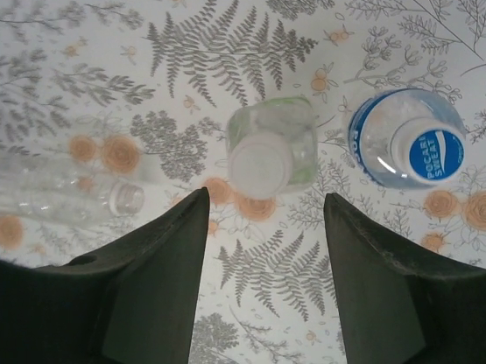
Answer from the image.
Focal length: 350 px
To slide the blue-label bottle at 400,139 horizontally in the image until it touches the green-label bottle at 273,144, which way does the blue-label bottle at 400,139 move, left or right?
Left.

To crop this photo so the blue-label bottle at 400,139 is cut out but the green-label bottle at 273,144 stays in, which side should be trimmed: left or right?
Right.

